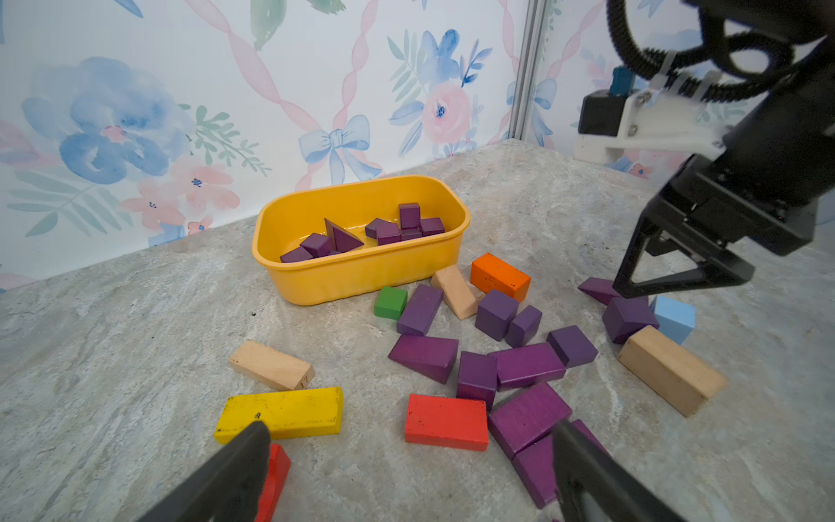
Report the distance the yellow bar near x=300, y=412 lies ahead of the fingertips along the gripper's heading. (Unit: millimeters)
91 mm along the approach axis.
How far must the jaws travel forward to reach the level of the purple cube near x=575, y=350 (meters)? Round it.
0.14 m or so.
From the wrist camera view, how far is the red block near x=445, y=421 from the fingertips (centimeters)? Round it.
approx 14 cm
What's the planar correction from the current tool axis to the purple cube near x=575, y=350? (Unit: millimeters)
Go 147 mm to the right and 95 mm down.
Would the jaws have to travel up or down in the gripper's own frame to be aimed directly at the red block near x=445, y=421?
To aim directly at the red block near x=445, y=421, the end effector must shift, in its own frame, down.
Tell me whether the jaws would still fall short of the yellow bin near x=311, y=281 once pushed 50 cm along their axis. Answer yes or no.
No.
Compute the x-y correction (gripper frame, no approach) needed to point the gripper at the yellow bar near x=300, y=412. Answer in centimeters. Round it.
Aligning the claw with the yellow bar near x=300, y=412 in the gripper's frame takes 9 cm to the left and 11 cm down.
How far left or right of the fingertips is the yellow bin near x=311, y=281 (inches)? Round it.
Should be 4 in to the left.
